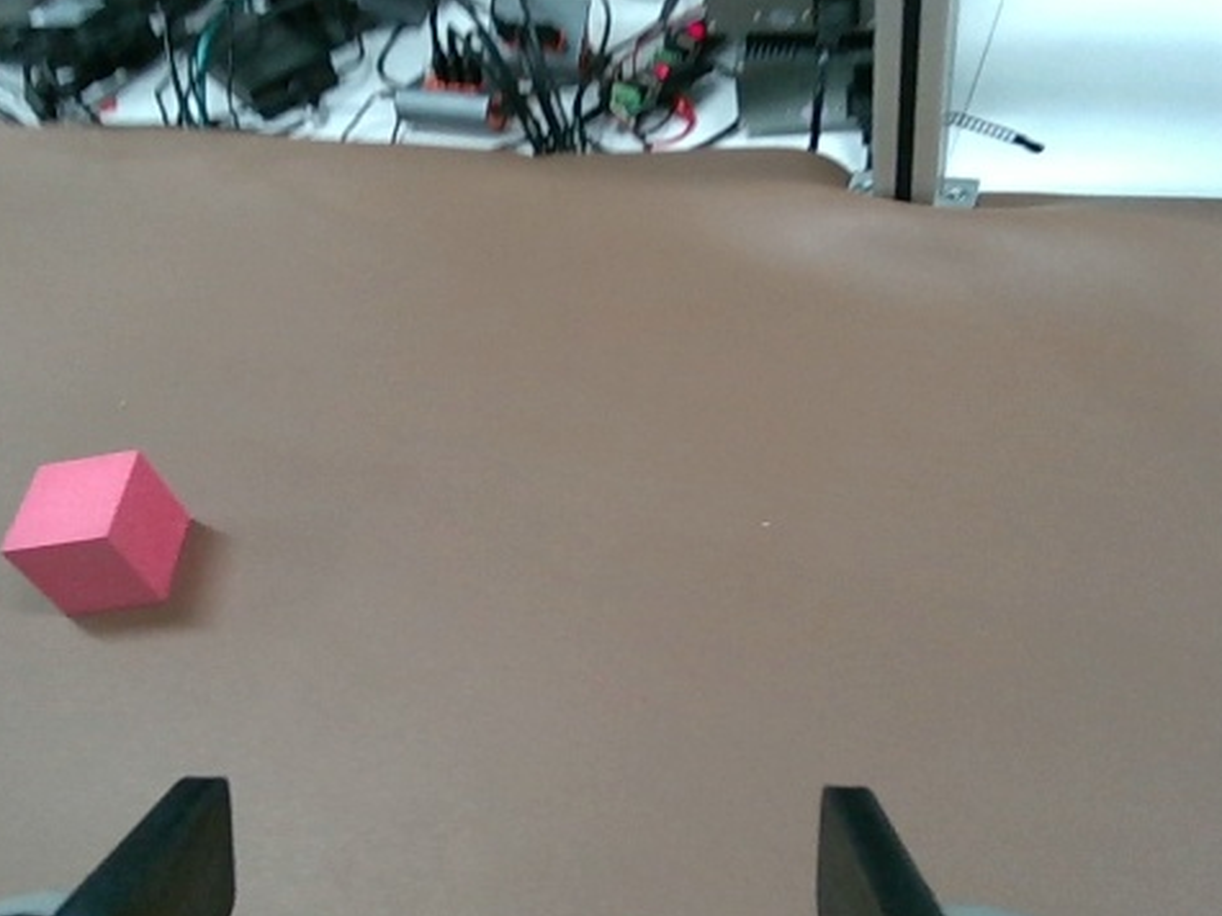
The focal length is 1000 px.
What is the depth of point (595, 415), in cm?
56.1
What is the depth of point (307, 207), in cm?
77.2
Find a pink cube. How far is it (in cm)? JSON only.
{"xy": [99, 531], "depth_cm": 48.8}
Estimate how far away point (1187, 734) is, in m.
0.385
